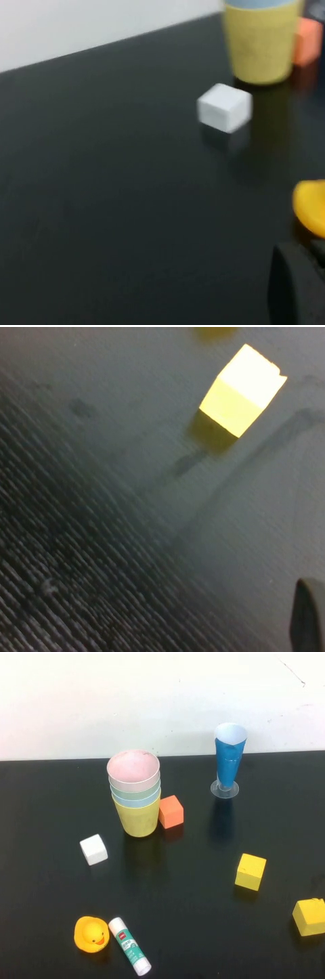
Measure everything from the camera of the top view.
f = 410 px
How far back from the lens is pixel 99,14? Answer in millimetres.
about 567mm
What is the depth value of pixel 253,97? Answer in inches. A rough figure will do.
about 17in
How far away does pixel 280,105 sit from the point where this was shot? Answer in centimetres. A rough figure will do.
about 41cm
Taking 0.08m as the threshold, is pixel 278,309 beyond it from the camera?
yes
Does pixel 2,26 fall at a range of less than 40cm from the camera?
no
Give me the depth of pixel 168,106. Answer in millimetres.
about 437mm
